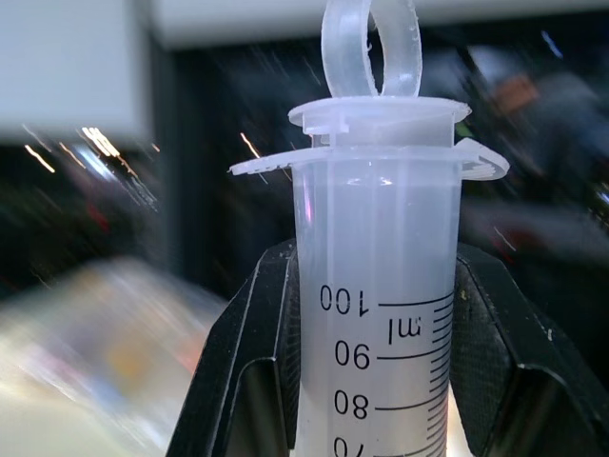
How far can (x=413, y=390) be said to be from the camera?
7.3 centimetres

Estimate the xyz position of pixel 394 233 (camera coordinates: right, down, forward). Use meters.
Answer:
(0.017, 0.001, 0.069)

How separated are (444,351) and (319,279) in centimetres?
2.9

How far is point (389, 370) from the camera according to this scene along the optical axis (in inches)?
2.85

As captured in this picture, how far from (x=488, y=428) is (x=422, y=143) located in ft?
0.164

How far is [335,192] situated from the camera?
0.069 m

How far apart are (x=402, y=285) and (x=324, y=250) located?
0.051 ft

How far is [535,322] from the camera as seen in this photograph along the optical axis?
0.061 metres

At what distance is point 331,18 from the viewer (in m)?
0.069

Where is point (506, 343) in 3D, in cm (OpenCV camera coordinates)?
(3.3, 1.8, 6.0)

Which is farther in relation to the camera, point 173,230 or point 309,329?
point 173,230

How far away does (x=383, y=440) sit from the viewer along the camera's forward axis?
2.84 inches

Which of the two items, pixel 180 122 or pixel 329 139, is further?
pixel 180 122

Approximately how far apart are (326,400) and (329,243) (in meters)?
0.033

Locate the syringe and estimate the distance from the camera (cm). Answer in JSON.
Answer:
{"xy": [375, 315], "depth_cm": 7.1}

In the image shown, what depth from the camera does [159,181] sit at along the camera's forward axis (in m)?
0.895

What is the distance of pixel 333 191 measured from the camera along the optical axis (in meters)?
0.069
